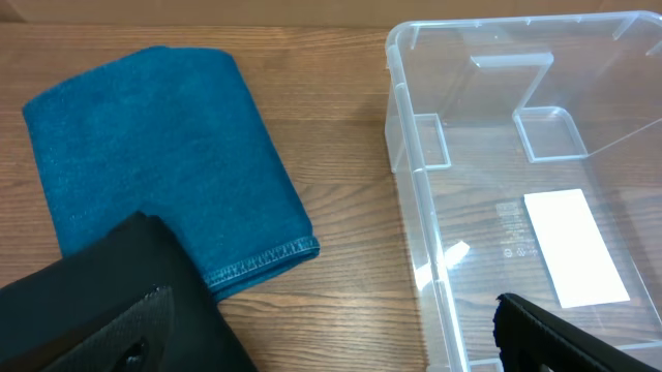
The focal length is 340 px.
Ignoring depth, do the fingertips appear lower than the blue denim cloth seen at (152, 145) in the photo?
Yes.
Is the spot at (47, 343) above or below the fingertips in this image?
In the image, the spot at (47, 343) is below the fingertips.
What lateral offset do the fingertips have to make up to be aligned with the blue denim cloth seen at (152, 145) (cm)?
The left/right gap between the gripper fingers and the blue denim cloth seen at (152, 145) measures 18.6 centimetres to the left.
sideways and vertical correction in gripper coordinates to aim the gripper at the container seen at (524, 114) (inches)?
The alignment correction needed for the container seen at (524, 114) in gripper coordinates is 9.6 inches to the right and 1.2 inches down.
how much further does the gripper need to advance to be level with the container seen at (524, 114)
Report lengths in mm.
Measured along the approach axis, the fingertips are short of the container seen at (524, 114) by 351 millimetres.
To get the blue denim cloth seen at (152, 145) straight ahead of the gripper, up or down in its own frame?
To aim directly at the blue denim cloth seen at (152, 145), the end effector must shift, in its own frame, down.
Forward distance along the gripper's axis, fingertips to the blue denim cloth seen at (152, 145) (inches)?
The forward offset of the blue denim cloth seen at (152, 145) from the gripper's fingertips along the gripper's axis is 10.2 inches.
